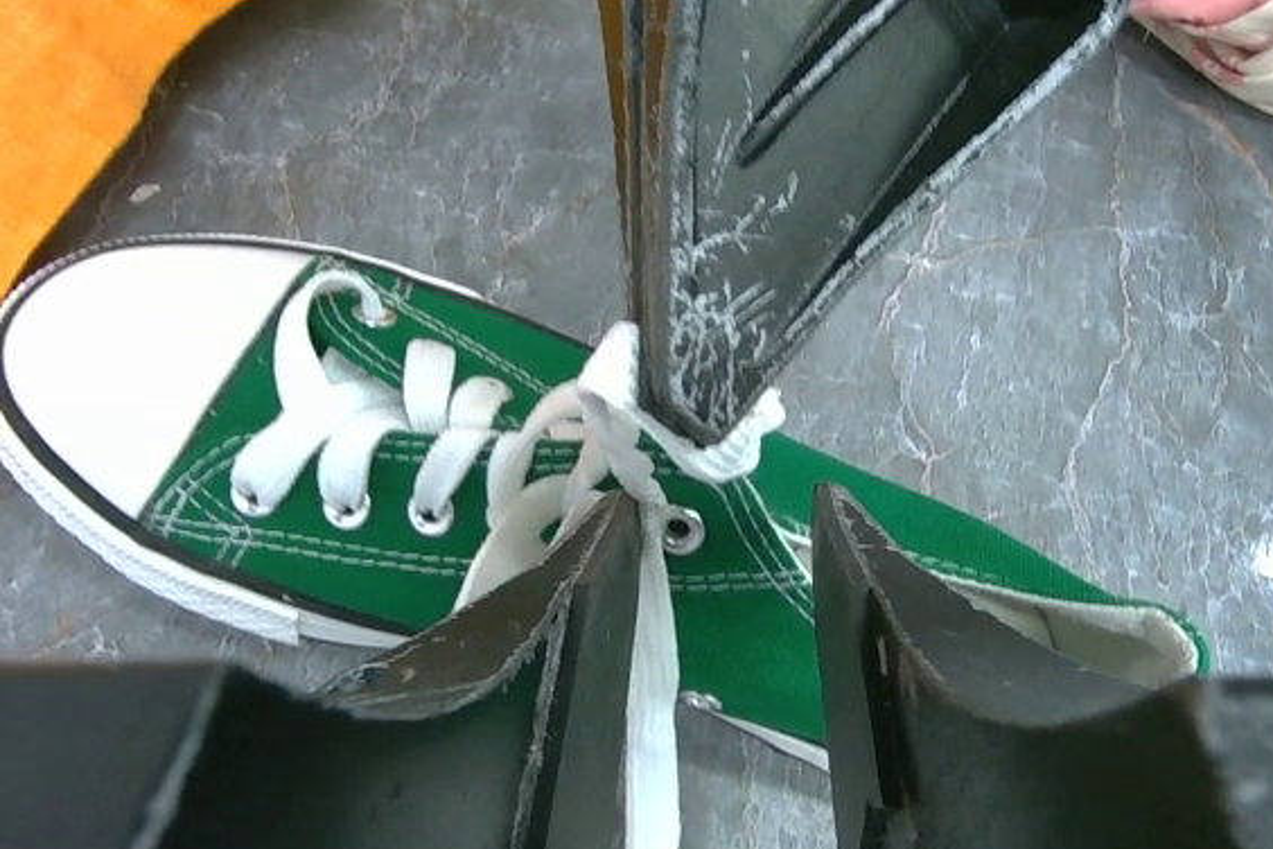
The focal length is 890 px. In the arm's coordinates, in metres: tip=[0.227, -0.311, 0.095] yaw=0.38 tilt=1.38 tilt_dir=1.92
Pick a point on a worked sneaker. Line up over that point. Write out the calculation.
Worked sneaker: pixel (226, 436)
Going straight down, the gripper lands at: (725, 508)
Error right in the image ≈ -0.097 m
Error up in the image ≈ 0.022 m
Image right, in the arm's axes = (cos(yaw), sin(yaw)) = (cos(0.38), sin(0.38)) = (0.929, 0.371)
Image up, in the arm's axes = (-sin(yaw), cos(yaw)) = (-0.371, 0.929)
Move = error right * image right + error up * image up = -0.097 * (0.929, 0.371) + 0.022 * (-0.371, 0.929) = (-0.098, -0.016) m
Target = tip + move = (0.227, -0.311) + (-0.098, -0.016) = (0.129, -0.327) m
Distance to move = sqrt((-0.098)^2 + (-0.016)^2) = 0.099 m
Lined up before the move (within 0.02 m)? 0.099 >= 0.02, so no
